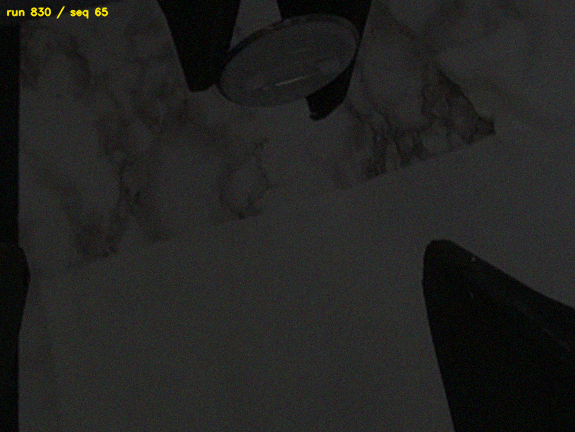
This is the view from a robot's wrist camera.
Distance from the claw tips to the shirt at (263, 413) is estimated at 34.4 centimetres.
